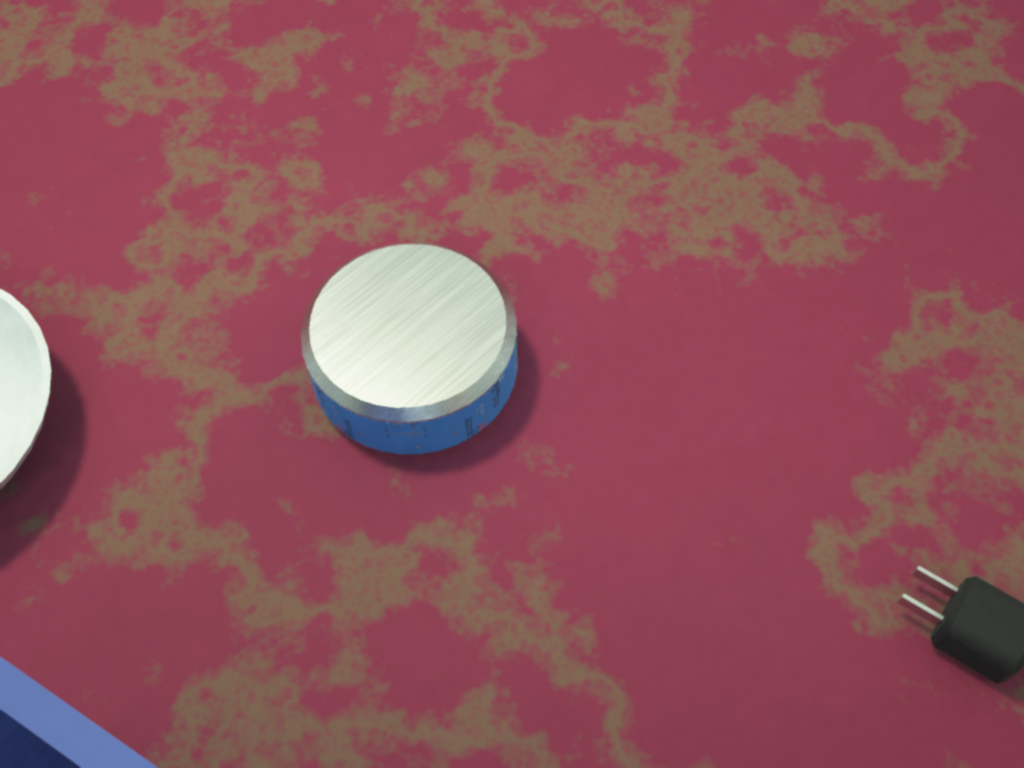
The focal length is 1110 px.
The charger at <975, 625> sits 38.1 cm from the camera.
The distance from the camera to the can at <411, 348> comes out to 42.8 cm.
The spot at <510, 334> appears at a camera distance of 43.3 cm.
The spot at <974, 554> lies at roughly 41.9 cm from the camera.
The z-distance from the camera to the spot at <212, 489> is 43.7 cm.
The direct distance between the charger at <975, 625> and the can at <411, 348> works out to 22.5 cm.
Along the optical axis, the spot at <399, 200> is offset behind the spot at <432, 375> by 9.0 cm.
